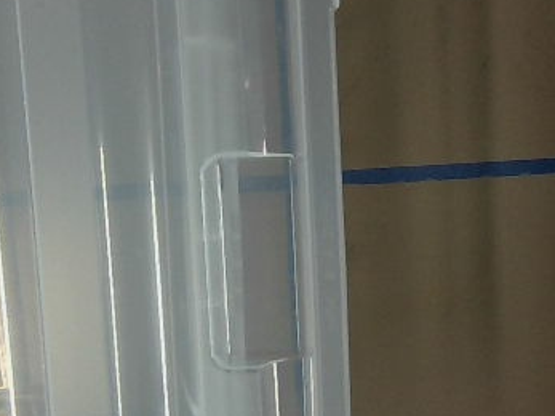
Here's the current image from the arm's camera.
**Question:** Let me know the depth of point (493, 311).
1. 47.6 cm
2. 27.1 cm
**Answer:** 1

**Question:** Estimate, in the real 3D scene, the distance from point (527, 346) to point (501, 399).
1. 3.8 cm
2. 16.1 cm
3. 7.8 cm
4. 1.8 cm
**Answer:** 1

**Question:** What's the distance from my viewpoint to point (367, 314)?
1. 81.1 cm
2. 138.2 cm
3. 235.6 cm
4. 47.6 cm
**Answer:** 4

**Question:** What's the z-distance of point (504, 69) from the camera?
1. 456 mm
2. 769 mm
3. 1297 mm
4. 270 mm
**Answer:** 1

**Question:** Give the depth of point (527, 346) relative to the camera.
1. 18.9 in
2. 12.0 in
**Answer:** 1

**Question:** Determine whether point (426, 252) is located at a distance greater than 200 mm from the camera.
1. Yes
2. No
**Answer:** 1

